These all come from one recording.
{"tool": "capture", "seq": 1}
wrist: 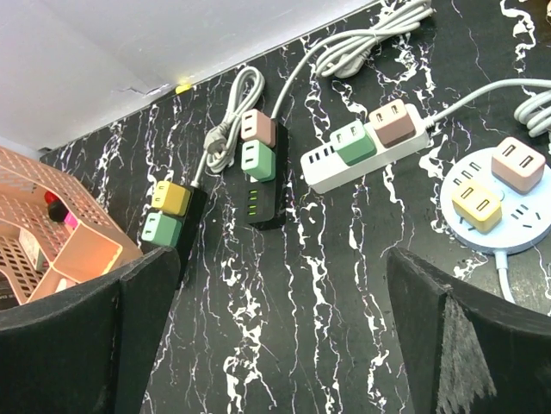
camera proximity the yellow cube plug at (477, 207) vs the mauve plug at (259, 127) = yellow cube plug
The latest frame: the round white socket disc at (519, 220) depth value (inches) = 13.4
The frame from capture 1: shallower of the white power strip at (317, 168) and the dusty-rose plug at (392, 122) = dusty-rose plug
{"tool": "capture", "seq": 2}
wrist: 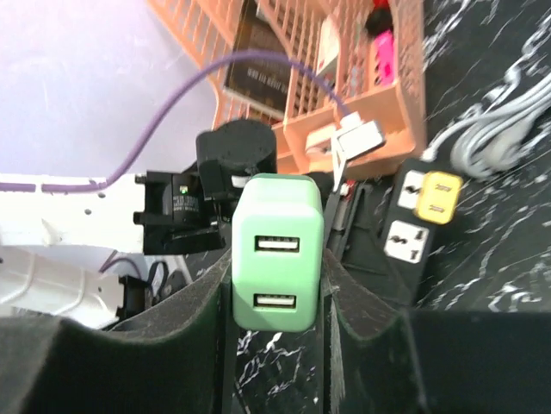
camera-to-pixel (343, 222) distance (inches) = 13.3
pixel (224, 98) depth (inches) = 25.8
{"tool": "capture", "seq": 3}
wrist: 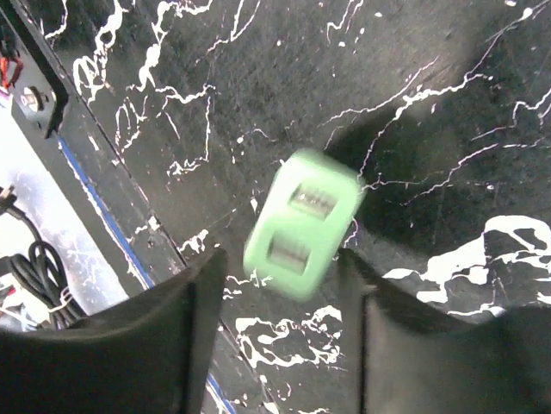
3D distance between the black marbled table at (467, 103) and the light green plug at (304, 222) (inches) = 2.6
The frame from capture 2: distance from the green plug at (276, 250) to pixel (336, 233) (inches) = 9.3
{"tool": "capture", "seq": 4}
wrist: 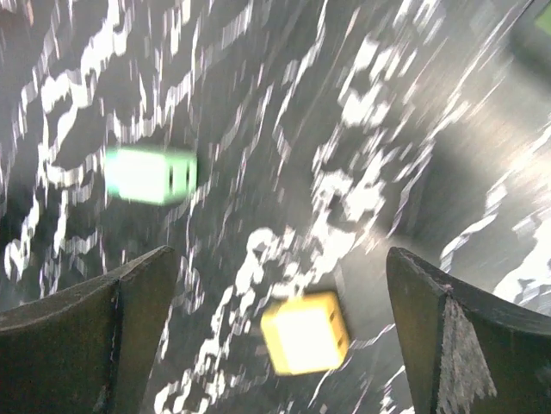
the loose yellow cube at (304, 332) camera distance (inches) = 8.9
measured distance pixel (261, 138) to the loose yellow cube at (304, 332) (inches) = 4.9
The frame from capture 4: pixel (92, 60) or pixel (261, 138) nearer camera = pixel (261, 138)
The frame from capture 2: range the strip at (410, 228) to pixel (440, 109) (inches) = 8.6
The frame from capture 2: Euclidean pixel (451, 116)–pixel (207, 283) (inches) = 17.5
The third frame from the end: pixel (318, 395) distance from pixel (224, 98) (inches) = 19.1
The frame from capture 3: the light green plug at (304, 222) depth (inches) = 5.1
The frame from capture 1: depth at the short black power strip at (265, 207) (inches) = 19.8
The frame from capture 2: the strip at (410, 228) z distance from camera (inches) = 12.9
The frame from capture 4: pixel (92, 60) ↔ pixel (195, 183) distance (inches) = 4.9
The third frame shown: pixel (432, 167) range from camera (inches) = 5.2
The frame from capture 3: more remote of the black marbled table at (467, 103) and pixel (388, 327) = black marbled table at (467, 103)
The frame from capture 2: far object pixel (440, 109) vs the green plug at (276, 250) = pixel (440, 109)
